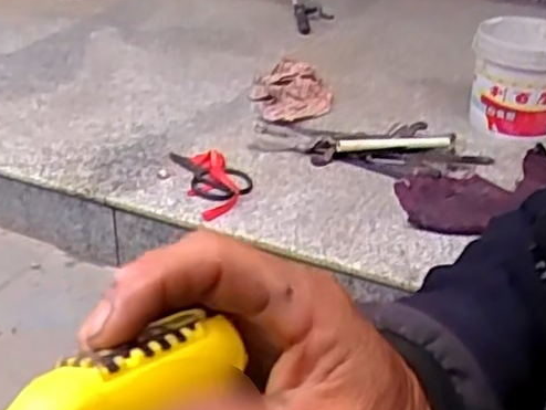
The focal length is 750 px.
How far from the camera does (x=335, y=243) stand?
3.664ft

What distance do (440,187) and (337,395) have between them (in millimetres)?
1035

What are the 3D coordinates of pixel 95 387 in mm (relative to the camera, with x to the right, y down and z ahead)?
(-47, 49, 199)

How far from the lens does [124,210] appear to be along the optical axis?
1.24 meters

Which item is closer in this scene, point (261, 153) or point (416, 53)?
point (261, 153)

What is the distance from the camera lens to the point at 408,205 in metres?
1.19

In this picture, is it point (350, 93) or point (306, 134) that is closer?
point (306, 134)

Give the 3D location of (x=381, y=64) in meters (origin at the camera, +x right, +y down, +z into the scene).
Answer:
(0.235, -0.303, 1.640)

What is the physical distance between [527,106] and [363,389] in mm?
1176

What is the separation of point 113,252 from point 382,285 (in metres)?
0.50

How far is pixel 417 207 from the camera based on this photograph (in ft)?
3.83

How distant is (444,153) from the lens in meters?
1.32

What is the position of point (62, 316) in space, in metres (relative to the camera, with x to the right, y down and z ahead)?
(-0.342, 0.181, 1.212)

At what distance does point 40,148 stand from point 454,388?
1.21 m

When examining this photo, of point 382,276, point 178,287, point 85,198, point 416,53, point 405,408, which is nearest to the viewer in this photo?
point 178,287

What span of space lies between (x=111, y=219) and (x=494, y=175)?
64.8 cm

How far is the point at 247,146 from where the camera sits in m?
1.37

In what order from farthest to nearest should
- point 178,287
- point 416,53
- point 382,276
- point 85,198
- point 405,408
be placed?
1. point 416,53
2. point 85,198
3. point 382,276
4. point 405,408
5. point 178,287

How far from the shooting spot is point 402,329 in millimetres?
278

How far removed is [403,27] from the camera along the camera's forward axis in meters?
1.86

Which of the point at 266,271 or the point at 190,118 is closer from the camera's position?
the point at 266,271

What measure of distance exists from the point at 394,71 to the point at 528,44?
1.192 ft

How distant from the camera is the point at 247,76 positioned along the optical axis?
1.62 m
